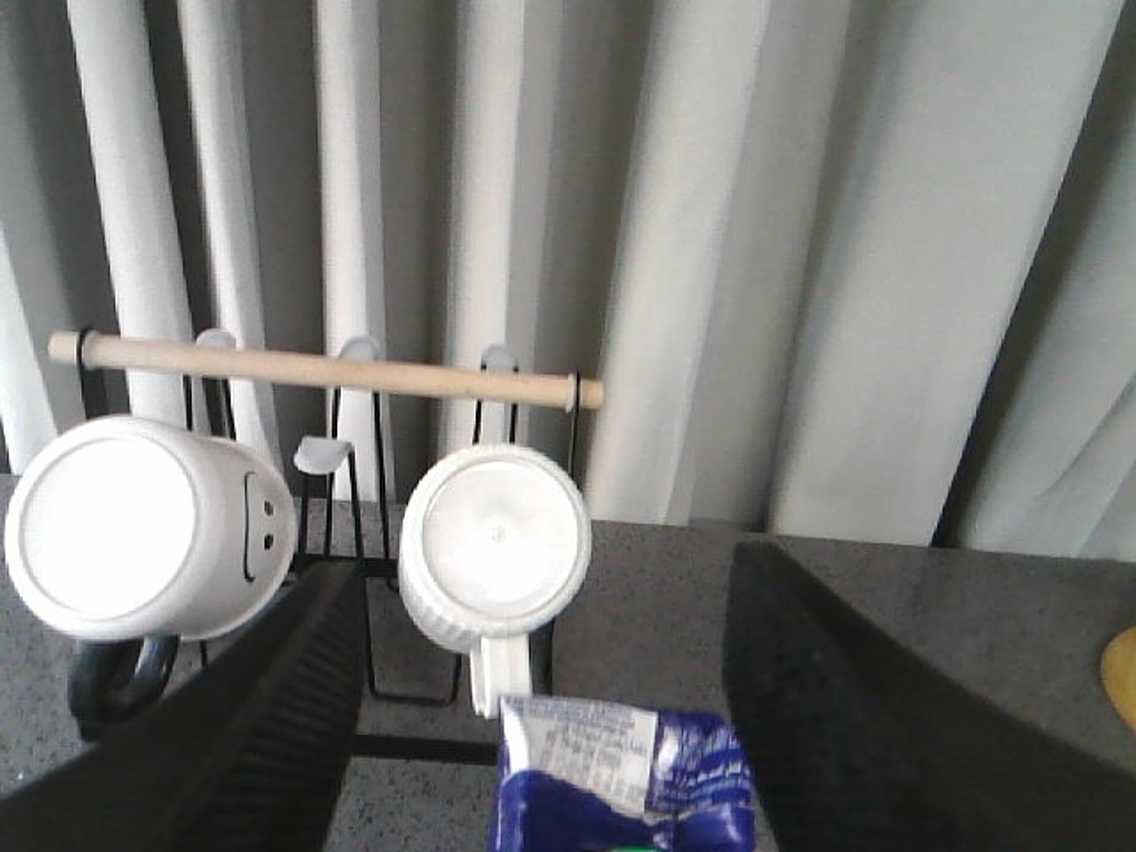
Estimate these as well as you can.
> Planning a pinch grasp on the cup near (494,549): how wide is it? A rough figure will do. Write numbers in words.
seven centimetres
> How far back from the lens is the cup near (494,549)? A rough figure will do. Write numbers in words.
thirty-four centimetres
